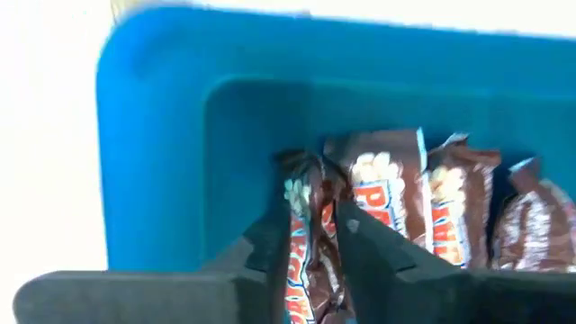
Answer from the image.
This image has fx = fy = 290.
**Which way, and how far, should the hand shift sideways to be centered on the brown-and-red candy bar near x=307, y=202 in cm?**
left 0.3 centimetres

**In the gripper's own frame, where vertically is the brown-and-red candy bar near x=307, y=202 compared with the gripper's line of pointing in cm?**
up 0.3 centimetres

